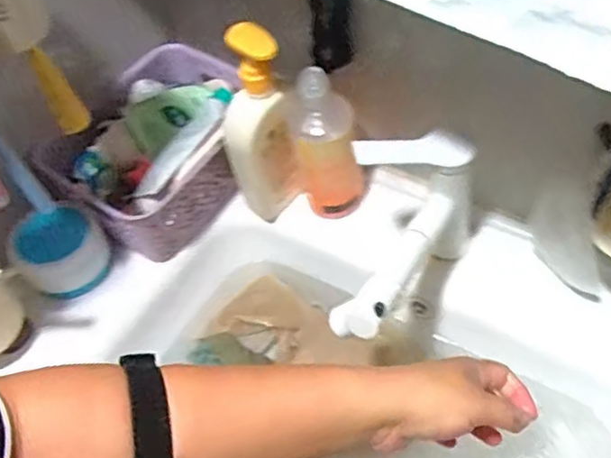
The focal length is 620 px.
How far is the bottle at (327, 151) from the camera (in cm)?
66.1
